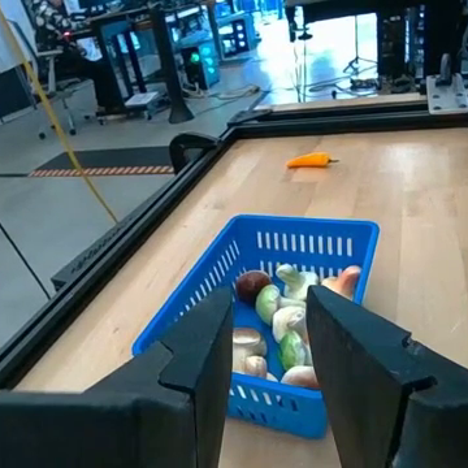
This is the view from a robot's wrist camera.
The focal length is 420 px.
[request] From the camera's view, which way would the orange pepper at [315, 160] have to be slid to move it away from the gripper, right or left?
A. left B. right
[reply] B
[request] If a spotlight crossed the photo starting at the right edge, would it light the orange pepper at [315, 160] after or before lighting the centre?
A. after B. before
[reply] B
